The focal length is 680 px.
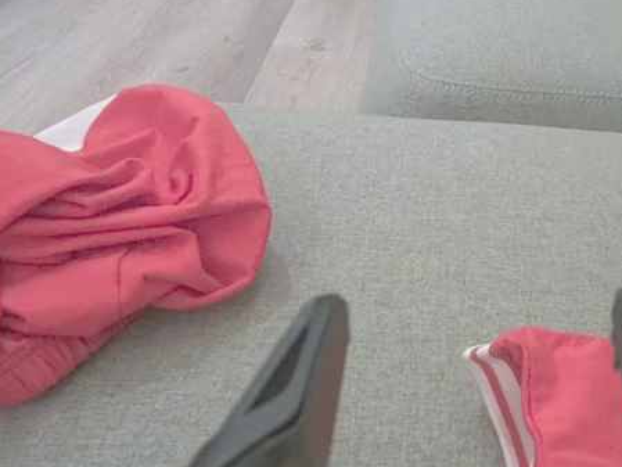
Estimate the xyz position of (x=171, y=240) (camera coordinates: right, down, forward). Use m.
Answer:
(-0.053, 0.003, 0.290)

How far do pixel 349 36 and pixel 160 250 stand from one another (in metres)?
1.494

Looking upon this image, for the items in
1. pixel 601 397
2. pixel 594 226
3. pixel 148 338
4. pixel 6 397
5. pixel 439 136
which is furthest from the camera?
pixel 439 136

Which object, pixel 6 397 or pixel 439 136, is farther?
pixel 439 136

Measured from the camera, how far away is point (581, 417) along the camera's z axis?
195mm

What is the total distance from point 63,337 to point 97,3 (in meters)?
1.748

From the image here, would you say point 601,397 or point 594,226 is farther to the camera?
point 594,226

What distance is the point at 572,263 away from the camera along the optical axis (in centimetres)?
30.8

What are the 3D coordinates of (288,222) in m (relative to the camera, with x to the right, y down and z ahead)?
(-0.010, -0.006, 0.354)

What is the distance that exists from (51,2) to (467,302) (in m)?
1.816

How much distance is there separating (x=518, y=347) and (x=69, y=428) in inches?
6.32

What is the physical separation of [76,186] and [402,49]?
471 millimetres

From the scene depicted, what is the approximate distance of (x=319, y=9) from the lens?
73.35 inches

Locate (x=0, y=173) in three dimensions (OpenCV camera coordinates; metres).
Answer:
(-0.114, -0.022, 0.289)

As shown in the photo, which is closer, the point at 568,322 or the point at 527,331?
the point at 527,331

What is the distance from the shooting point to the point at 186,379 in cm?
27.3

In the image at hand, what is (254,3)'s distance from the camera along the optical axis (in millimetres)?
1883

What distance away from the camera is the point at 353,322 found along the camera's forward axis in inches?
11.36

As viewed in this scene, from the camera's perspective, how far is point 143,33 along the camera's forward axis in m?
1.683

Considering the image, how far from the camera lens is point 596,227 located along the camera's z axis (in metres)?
0.332

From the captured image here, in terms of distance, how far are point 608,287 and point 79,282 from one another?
22.0 centimetres

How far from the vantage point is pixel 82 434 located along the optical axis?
0.258m

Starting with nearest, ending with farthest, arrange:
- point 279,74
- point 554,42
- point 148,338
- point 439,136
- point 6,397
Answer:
point 6,397
point 148,338
point 439,136
point 554,42
point 279,74
